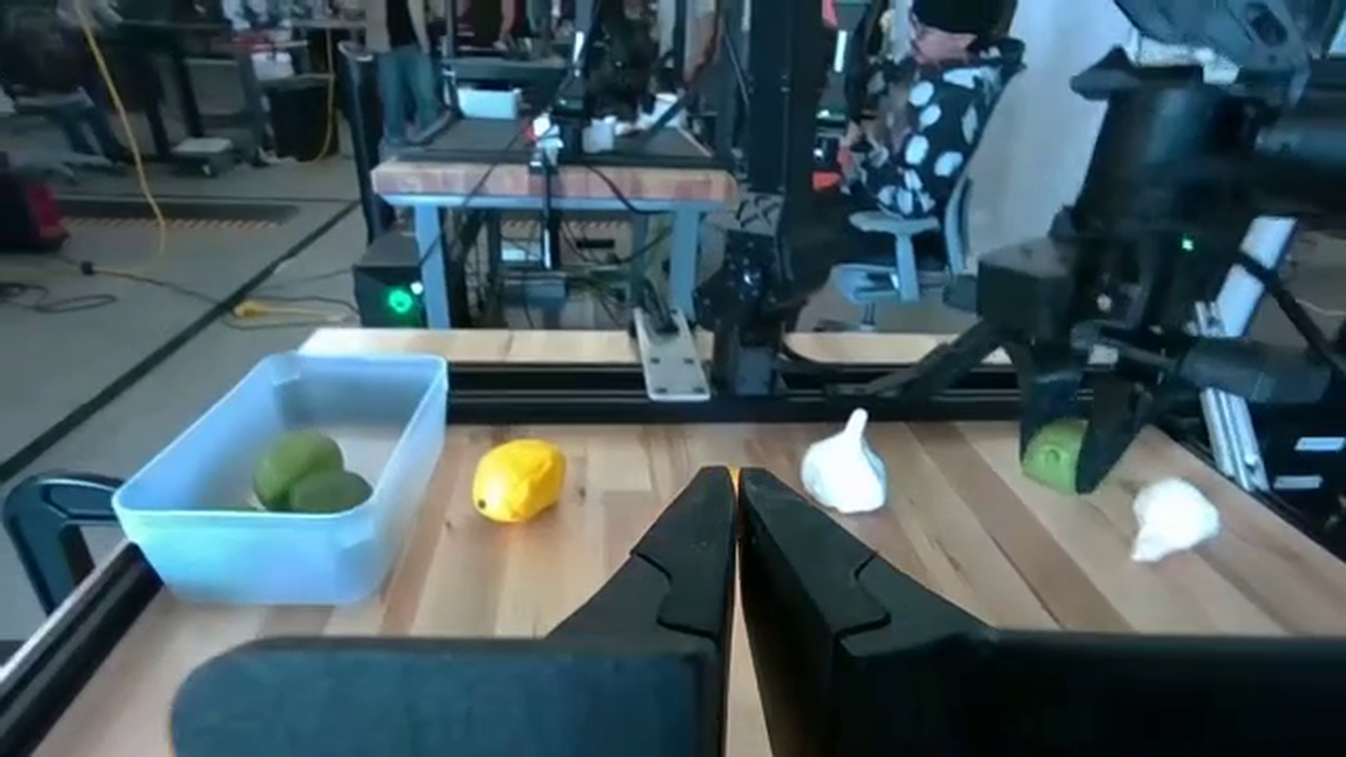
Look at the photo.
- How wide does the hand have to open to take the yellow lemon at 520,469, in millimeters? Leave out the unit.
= 54
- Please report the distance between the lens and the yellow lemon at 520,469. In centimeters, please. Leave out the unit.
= 41.9
